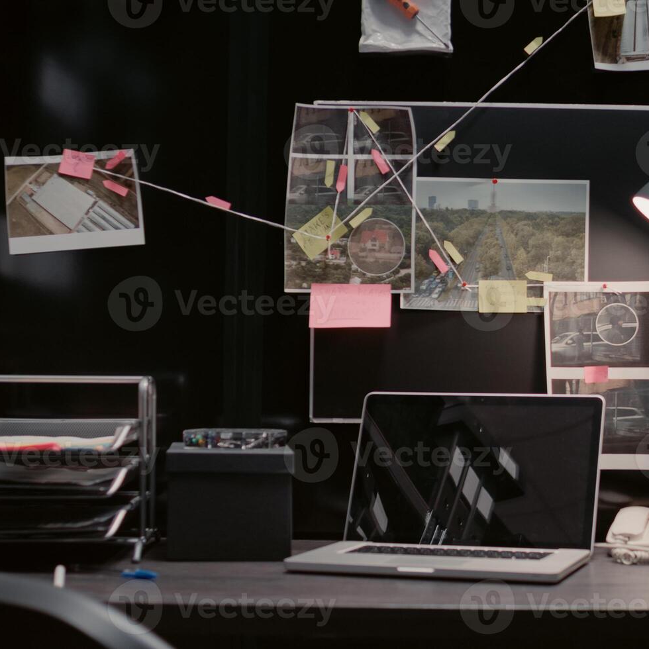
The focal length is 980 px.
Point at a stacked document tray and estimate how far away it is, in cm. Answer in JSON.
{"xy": [39, 471], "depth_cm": 138.8}
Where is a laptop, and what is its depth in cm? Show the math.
Pixel: (469, 488)
Endpoints: (285, 561), (599, 462)
Span in the image = √((599 - 285)² + (561 - 462)²) = 329 px
Actual span ≈ 47.8 cm
Depth = focal length × actual span / span in the image = 980 × 47.8 / 329 = 142.4 cm
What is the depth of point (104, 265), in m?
1.552
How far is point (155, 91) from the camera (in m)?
1.555
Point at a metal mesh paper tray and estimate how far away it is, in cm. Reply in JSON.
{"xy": [20, 521], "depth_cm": 136.1}
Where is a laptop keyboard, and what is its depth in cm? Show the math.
Pixel: (447, 552)
Endpoints: (353, 550), (549, 555)
Span in the image = √((549 - 353)² + (555 - 550)²) = 196 px
Actual span ≈ 26.9 cm
Depth = focal length × actual span / span in the image = 980 × 26.9 / 196 = 134.5 cm
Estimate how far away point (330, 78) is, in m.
1.558
